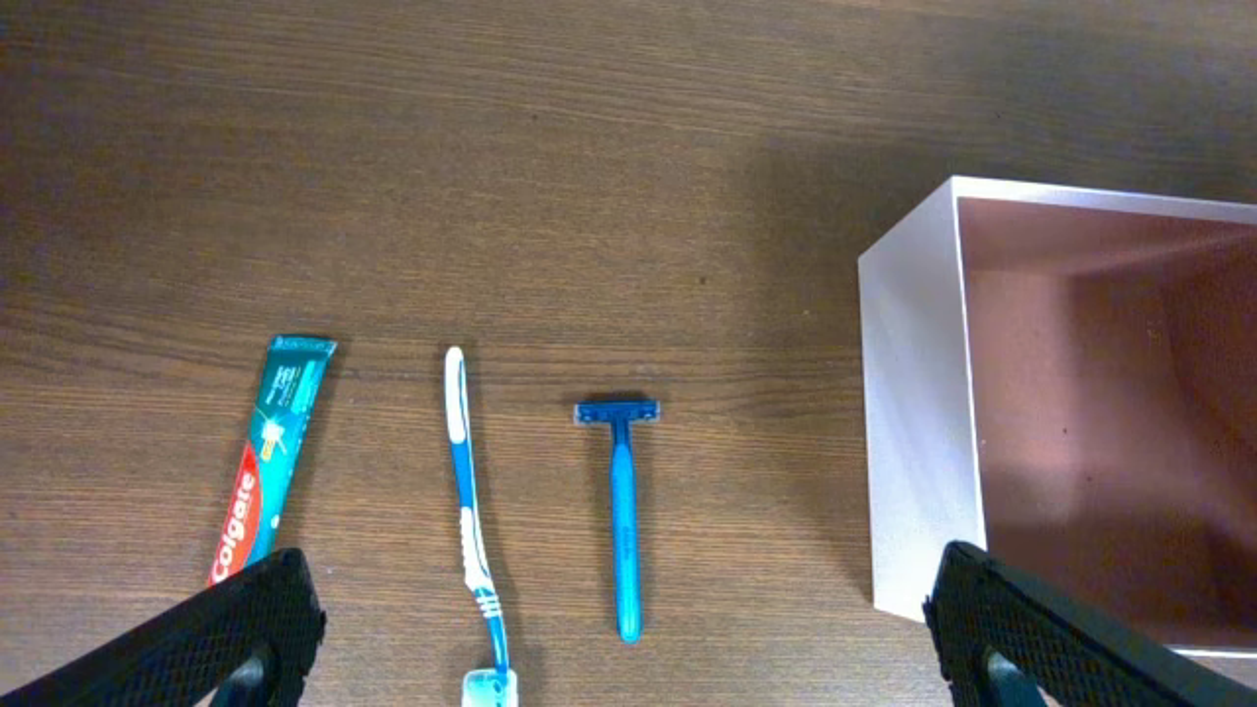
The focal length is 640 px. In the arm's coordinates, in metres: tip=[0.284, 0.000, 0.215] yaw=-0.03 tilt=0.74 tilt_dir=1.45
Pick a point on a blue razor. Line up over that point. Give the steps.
Blue razor: at (617, 413)
Going straight down, the gripper lands at: (586, 551)
Gap right in the image ≈ 0.014 m
Gap up in the image ≈ 0.066 m
Image right, in the arm's axes = (cos(yaw), sin(yaw)) = (cos(-0.03), sin(-0.03)) = (1.000, -0.030)
Image up, in the arm's axes = (-sin(yaw), cos(yaw)) = (0.030, 1.000)
Move = gap right * image right + gap up * image up = 0.014 * (1.000, -0.030) + 0.066 * (0.030, 1.000) = (0.016, 0.066) m
Goal = tip + move = (0.284, 0.000) + (0.016, 0.066) = (0.300, 0.066) m
Length of the move = sqrt(0.016^2 + 0.066^2) = 0.068 m
Lined up before moving (within 0.02 m)? 0.068 >= 0.02, so no
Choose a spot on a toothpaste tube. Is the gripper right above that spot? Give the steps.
Toothpaste tube: at (299, 354)
Going straight down, the gripper lands at: (586, 551)
Gap right in the image ≈ -0.144 m
Gap up in the image ≈ 0.091 m
Image right, in the arm's axes = (cos(yaw), sin(yaw)) = (cos(-0.03), sin(-0.03)) = (1.000, -0.030)
Image up, in the arm's axes = (-sin(yaw), cos(yaw)) = (0.030, 1.000)
Move = gap right * image right + gap up * image up = -0.144 * (1.000, -0.030) + 0.091 * (0.030, 1.000) = (-0.141, 0.095) m
Goal = tip + move = (0.284, 0.000) + (-0.141, 0.095) = (0.143, 0.095) m
Length of the move = sqrt((-0.141)^2 + 0.095^2) = 0.170 m
Lined up (within 0.02 m)? 0.170 >= 0.02, so no
